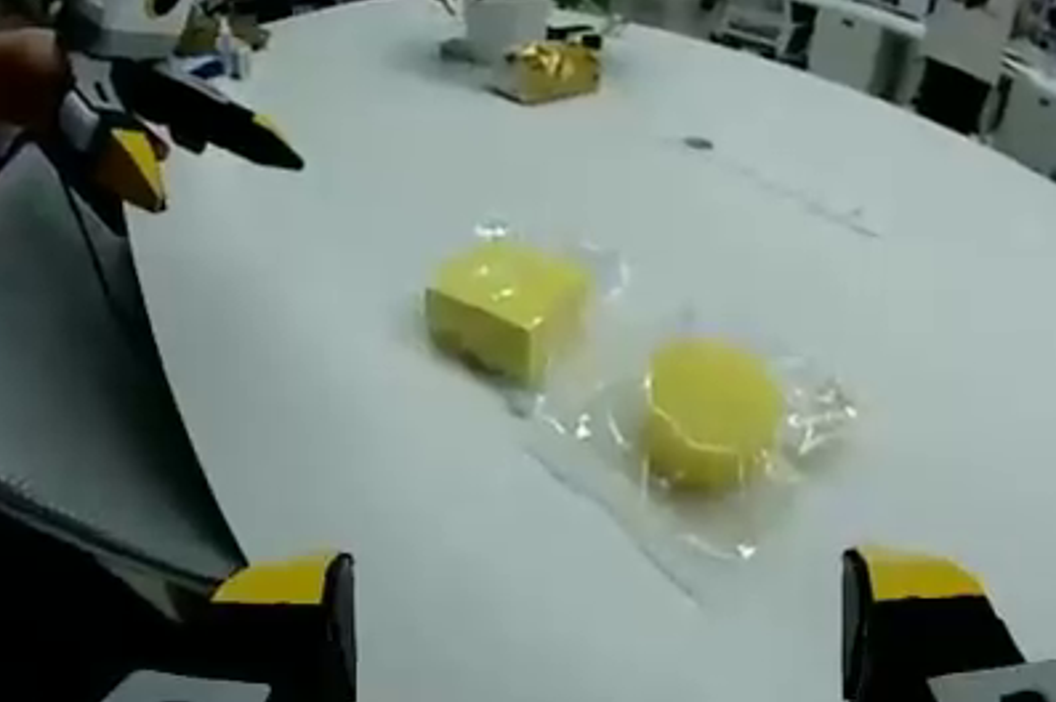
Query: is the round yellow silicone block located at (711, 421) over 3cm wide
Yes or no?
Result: Yes
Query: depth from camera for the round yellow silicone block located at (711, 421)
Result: 27.4cm
